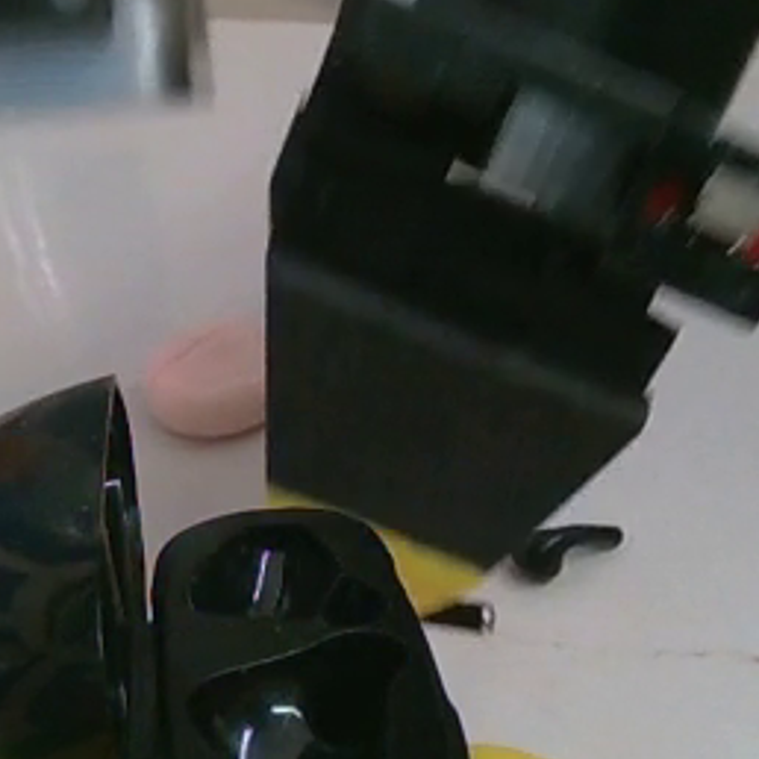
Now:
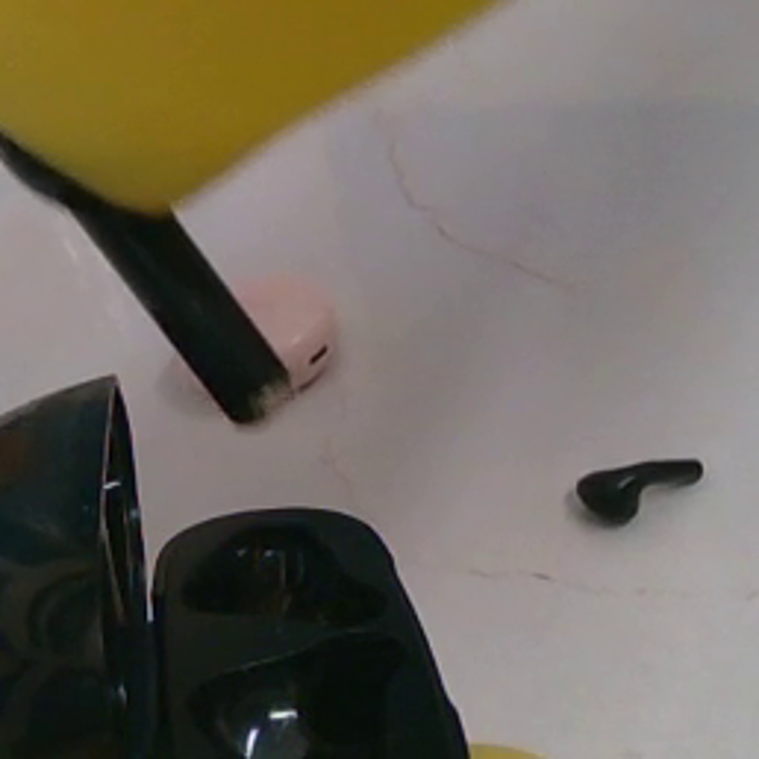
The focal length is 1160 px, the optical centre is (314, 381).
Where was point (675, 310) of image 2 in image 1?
hidden
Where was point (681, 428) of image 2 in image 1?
[605, 496]
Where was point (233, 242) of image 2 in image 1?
[195, 283]
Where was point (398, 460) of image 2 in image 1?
hidden
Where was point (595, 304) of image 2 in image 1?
hidden
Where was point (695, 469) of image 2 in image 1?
[616, 535]
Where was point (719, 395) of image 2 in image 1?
[642, 469]
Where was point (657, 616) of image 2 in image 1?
[573, 669]
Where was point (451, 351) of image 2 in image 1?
hidden
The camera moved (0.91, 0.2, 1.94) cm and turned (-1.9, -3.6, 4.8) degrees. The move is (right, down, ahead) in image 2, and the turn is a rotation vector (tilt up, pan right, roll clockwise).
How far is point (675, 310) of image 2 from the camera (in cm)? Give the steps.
In image 1: hidden, so can't triangulate
Depth ≈ 35.3 cm
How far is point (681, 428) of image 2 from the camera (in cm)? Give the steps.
In image 1: (605, 496)
Lens distortion: small
Corrected for the turn = (605, 496) rotated by (1.9, 3.6, -4.8) degrees = (690, 431)
Parallax in x = 690 - 681 = 9 px, too small to triangulate
Depth ≈ 31.3 cm
